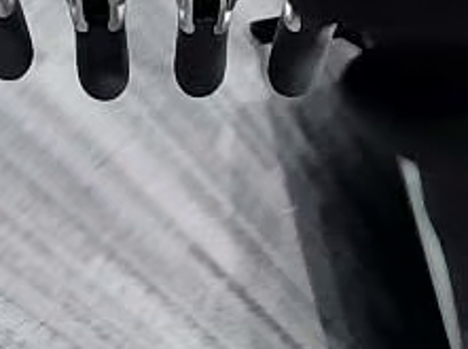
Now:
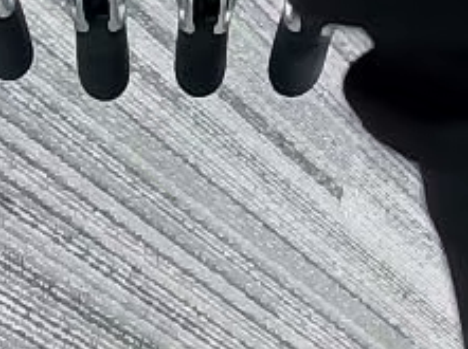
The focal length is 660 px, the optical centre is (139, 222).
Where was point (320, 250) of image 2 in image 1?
[9, 98]
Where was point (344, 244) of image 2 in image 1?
[38, 98]
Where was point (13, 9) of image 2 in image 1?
on the gripper
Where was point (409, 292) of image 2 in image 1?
[107, 157]
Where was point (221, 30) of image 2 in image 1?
on the gripper
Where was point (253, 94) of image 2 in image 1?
out of view
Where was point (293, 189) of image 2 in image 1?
out of view
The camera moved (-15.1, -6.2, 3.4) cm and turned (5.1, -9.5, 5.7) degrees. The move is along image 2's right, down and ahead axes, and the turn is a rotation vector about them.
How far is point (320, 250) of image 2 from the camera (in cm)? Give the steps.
Same point in image 1: (9, 98)
Lens distortion: small
Without the rotation = (9, 98) rotated by (-5.1, 9.5, -5.7) degrees = (112, 168)
Shift in x = 112 - 320 = -208 px
Pixels from centre = 112 - 139 = -27 px
Depth = (focal length × move right - pixels from centre × move ahead) / shift = (660 × (-15.1) - (-27) × 3.4) / (-208) = (-9966 - (-91.8)) / (-208) = -9874.2 / (-208) = 47.5 cm
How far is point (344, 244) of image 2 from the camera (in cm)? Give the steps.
Same point in image 1: (38, 98)
Lens distortion: small
Without the rotation = (38, 98) rotated by (-5.1, 9.5, -5.7) degrees = (140, 164)
Shift in x = 140 - 344 = -204 px
Pixels from centre = 140 - 139 = 1 px
Depth = (focal length × move right - pixels from centre × move ahead) / shift = (660 × (-15.1) - 1 × 3.4) / (-204) = (-9966 - 3.4) / (-204) = -9969.4 / (-204) = 48.9 cm
